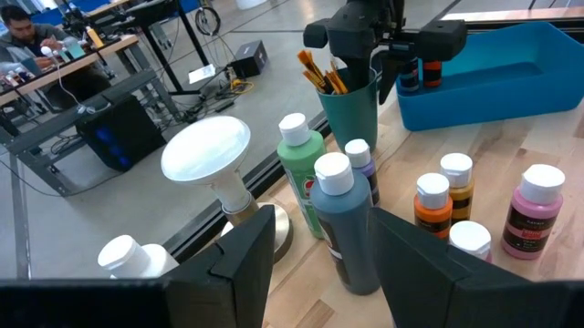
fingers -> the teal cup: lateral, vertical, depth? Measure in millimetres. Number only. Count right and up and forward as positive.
(+61, +2, +297)
